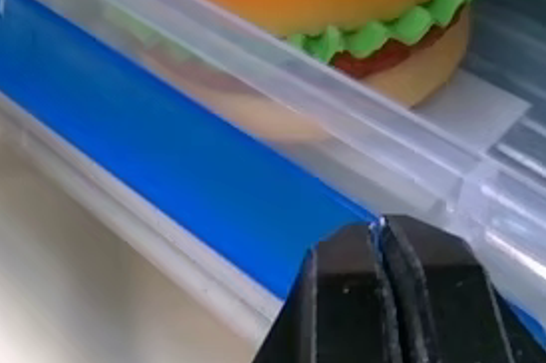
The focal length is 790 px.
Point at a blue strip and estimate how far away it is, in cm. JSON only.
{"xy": [252, 204], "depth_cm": 14.4}
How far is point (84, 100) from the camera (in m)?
0.17
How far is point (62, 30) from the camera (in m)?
0.18
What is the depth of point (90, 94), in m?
0.17
